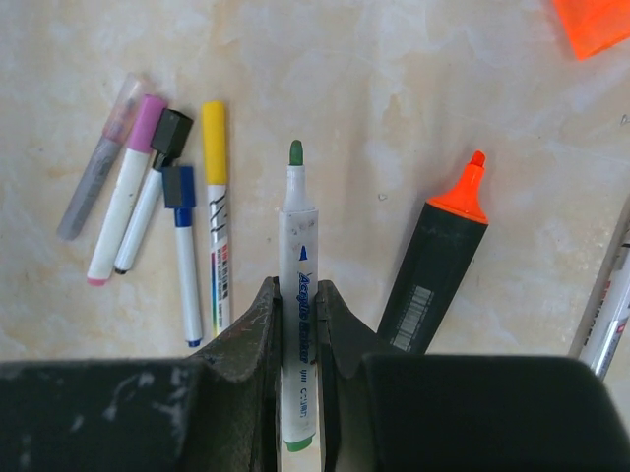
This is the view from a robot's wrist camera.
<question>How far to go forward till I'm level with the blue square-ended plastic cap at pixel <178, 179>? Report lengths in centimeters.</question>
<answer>7.5</answer>
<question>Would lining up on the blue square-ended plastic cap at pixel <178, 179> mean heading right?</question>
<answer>No</answer>
